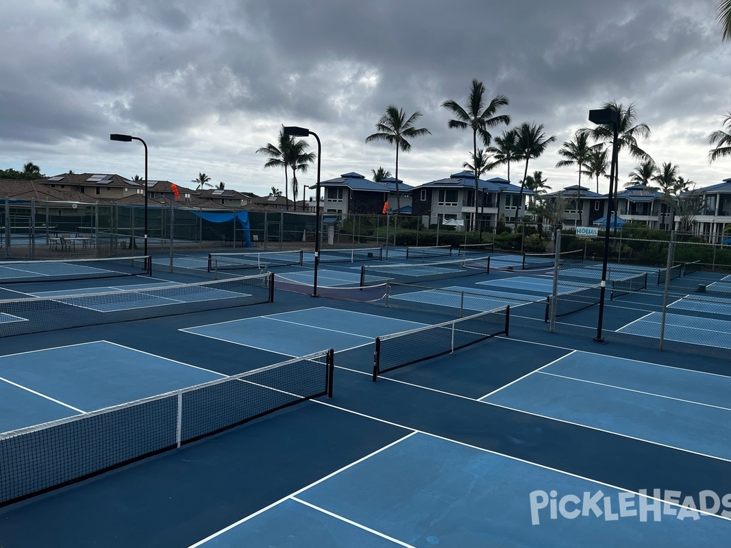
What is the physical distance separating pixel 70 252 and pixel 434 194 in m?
48.1

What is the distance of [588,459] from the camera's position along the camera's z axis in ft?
28.4

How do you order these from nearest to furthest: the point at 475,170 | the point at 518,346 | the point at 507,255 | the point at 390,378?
1. the point at 390,378
2. the point at 518,346
3. the point at 507,255
4. the point at 475,170

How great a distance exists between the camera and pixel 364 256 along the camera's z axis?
40344 mm

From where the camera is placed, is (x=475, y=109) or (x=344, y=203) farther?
(x=344, y=203)

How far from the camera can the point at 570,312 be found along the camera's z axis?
67.1 feet

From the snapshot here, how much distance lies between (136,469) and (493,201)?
75.1 metres

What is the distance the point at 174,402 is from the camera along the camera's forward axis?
1022cm

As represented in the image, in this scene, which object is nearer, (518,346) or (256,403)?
(256,403)

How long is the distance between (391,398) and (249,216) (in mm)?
40692

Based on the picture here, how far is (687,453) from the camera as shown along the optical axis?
9075 mm

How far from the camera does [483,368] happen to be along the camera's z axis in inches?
521

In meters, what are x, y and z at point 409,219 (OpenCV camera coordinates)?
(4.87, -6.05, 69.01)

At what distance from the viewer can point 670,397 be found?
1186cm

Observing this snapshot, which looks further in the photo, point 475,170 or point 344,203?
point 344,203

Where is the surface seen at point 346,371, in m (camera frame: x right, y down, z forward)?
(-0.39, 1.98, 12.58)

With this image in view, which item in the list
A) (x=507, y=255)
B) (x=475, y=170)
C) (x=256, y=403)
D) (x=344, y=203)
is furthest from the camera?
(x=344, y=203)

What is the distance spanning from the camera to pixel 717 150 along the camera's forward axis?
52800 mm

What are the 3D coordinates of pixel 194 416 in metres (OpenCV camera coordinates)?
(-2.62, 2.18, 9.52)

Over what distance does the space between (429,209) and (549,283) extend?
4589 cm

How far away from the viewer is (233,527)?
6449mm

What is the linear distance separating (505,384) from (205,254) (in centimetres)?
2857

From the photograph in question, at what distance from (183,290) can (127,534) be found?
17.1 m
